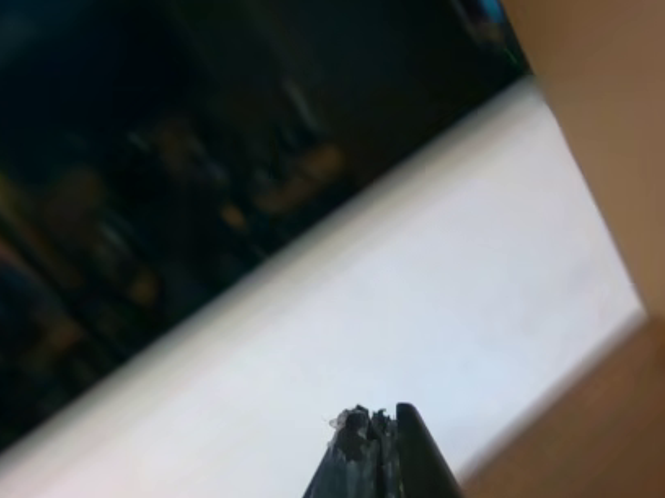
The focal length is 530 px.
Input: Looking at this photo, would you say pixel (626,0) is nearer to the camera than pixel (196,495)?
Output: yes
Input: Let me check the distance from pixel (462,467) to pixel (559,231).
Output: 34.2 cm
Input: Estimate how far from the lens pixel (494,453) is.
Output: 69.6 cm
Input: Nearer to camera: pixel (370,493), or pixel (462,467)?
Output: pixel (370,493)
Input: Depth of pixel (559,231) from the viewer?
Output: 67.9 cm
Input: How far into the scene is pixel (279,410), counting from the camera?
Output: 60.0 cm
